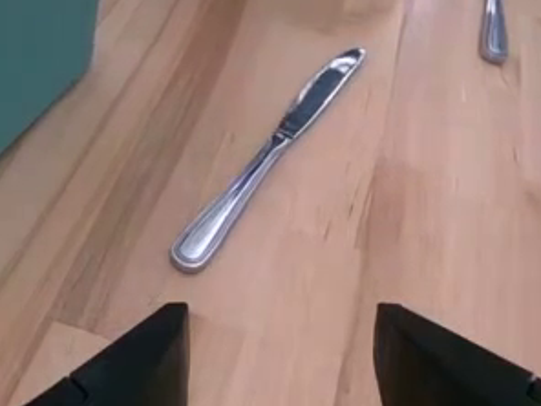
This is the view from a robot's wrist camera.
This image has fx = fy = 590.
Which is closer to the camera if you compare pixel (x=463, y=172) and pixel (x=211, y=342)? -> Pixel (x=211, y=342).
Compute the depth of pixel (x=2, y=149) in camera coordinates. Don't use digits. -> Thirty centimetres.
What's the range from the camera to pixel (x=275, y=236)? Don't use digits. -> Thirty-one centimetres.
Pixel (x=512, y=39) is how far from the camera? Don't use digits. -> Forty-seven centimetres.
